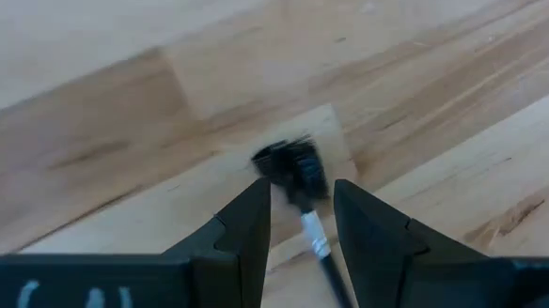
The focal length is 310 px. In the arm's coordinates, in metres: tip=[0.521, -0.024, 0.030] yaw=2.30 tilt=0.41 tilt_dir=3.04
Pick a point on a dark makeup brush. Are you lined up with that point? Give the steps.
Dark makeup brush: at (297, 181)
Where the gripper would land: (298, 189)
Error right in the image ≈ -0.001 m
Error up in the image ≈ 0.003 m
Image right, in the arm's axes = (cos(yaw), sin(yaw)) = (cos(2.30), sin(2.30)) = (-0.666, 0.746)
Image up, in the arm's axes = (-sin(yaw), cos(yaw)) = (-0.746, -0.666)
Move = error right * image right + error up * image up = -0.001 * (-0.666, 0.746) + 0.003 * (-0.746, -0.666) = (-0.002, -0.003) m
New position = tip + move = (0.521, -0.024) + (-0.002, -0.003) = (0.519, -0.027) m
Distance to move = sqrt((-0.002)^2 + (-0.003)^2) = 0.004 m
Lined up (within 0.02 m)? 0.004 < 0.02, so yes
